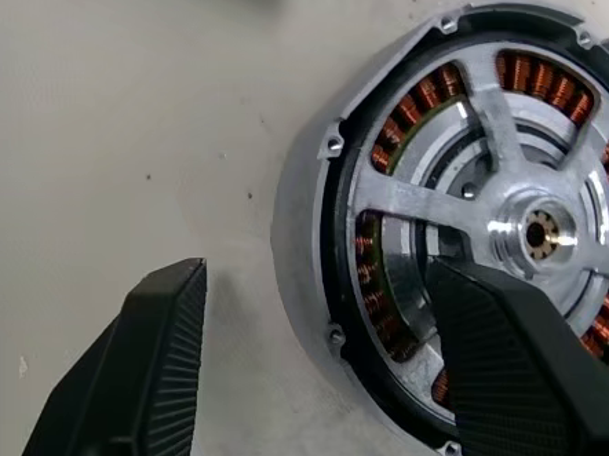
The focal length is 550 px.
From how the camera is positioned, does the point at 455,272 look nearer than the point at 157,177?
Yes

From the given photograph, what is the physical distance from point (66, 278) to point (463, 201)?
0.084 metres

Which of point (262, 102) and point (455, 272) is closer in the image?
point (455, 272)

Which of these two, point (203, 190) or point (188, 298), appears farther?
point (203, 190)

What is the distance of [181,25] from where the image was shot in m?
0.122

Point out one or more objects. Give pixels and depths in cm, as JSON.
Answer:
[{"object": "housing", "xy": [482, 230], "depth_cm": 11.2}]

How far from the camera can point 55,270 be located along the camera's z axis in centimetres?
11.3

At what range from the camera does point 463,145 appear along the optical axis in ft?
0.375

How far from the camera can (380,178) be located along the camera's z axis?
0.353ft

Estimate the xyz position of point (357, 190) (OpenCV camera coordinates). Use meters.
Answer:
(0.010, -0.007, 0.107)

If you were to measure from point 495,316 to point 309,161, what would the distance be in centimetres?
6.1

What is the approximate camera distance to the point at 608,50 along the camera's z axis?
0.122m

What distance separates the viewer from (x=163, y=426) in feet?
0.222

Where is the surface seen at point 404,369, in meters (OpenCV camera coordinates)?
(0.020, 0.029, 0.113)

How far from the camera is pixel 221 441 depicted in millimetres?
127

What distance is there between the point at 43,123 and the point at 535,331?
10.1cm

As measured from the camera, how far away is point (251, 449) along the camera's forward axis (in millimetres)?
130

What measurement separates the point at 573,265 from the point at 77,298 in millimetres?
105
